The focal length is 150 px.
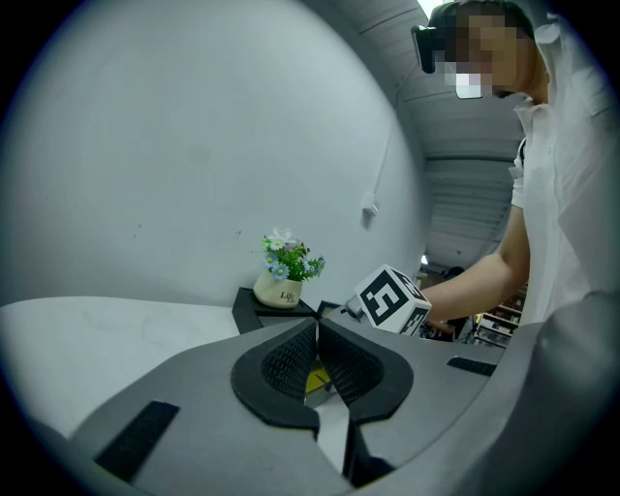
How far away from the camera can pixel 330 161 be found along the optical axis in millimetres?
513

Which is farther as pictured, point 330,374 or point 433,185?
point 433,185

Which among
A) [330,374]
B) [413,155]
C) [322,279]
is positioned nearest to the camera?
[330,374]

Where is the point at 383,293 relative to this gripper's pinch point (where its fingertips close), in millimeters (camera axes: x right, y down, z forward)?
(83, 4, 63)

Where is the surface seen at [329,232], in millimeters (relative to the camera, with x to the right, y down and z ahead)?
(72, -66, 585)

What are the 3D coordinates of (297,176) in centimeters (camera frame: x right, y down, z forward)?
(-4.5, -23.2, 44.7)

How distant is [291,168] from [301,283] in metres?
0.350

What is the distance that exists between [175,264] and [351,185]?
0.682 m

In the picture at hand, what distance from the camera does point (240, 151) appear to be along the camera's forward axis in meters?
0.326

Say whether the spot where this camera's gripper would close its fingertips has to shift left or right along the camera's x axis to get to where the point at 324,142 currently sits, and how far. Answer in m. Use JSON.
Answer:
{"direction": "right", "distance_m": 0.037}

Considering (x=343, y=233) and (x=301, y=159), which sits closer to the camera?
(x=301, y=159)

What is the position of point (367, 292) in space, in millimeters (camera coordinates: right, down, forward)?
(78, 61, 193)

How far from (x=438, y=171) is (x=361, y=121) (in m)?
1.409

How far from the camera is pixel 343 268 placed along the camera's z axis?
0.695 meters

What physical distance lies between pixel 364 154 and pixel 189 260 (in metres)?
0.813

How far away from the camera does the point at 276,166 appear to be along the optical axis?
1.298 ft

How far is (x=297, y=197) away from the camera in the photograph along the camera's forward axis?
46.3 centimetres

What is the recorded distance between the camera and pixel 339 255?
25.76 inches

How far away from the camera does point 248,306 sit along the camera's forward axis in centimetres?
29.0

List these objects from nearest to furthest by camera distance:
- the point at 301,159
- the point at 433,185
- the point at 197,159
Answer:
the point at 197,159
the point at 301,159
the point at 433,185

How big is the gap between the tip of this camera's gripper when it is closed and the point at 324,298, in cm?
57.6

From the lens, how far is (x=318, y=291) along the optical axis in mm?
618

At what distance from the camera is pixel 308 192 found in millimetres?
484

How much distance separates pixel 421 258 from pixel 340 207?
2015 mm

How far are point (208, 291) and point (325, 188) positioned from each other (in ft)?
1.682

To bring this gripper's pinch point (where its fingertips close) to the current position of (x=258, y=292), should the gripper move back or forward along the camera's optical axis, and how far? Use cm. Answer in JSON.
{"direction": "forward", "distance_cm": 22.9}
